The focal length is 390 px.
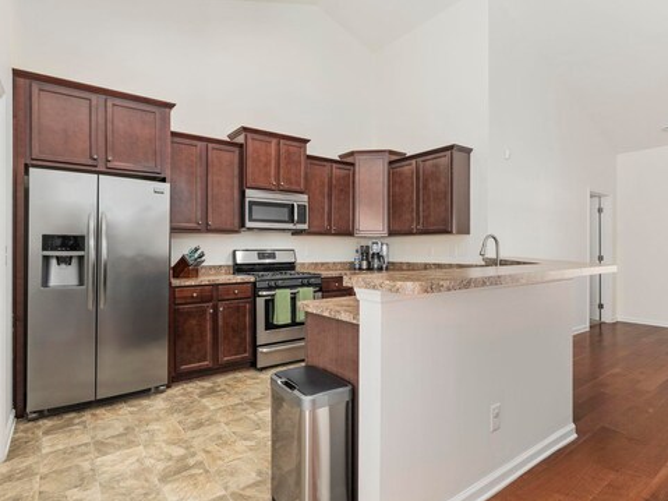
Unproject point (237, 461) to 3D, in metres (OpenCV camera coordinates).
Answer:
(-0.56, 1.23, 2.30)

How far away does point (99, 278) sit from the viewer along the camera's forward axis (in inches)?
118

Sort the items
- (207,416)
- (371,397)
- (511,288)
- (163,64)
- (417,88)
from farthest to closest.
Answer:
(417,88)
(163,64)
(207,416)
(511,288)
(371,397)

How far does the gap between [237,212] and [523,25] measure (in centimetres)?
388

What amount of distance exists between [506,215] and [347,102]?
2679 millimetres

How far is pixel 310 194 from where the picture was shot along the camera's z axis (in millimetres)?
4778

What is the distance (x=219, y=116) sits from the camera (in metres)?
4.47

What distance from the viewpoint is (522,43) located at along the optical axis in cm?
454

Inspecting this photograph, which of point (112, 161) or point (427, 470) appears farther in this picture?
point (112, 161)

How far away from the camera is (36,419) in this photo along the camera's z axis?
286cm

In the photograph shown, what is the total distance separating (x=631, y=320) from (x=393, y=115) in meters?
5.18

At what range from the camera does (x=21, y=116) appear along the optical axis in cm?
278

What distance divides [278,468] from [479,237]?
10.8 ft

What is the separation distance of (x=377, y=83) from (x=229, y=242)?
127 inches

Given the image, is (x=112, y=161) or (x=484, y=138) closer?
(x=112, y=161)

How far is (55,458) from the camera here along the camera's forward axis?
7.67ft

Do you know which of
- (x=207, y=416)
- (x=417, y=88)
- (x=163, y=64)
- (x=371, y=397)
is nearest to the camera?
(x=371, y=397)

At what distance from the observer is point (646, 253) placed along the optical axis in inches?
242

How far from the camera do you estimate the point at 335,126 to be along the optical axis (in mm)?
5390

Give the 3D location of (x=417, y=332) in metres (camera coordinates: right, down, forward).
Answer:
(0.35, 0.34, 1.61)

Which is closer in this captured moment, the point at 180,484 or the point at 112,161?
the point at 180,484

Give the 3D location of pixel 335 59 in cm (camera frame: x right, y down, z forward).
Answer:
(3, -263, 539)

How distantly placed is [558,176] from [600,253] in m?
2.15
